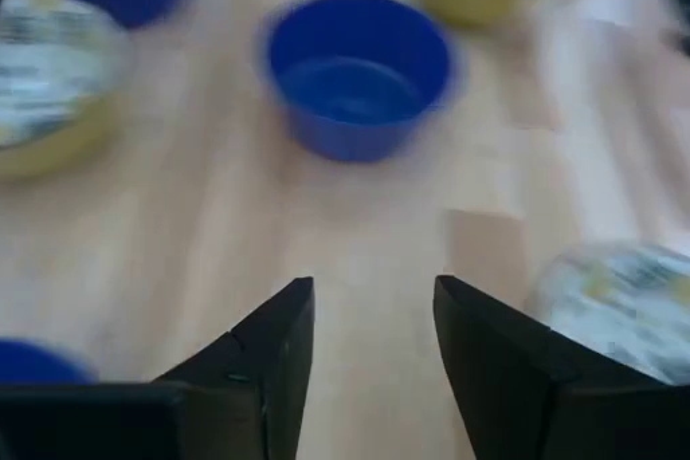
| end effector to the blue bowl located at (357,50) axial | 23 centimeters. |
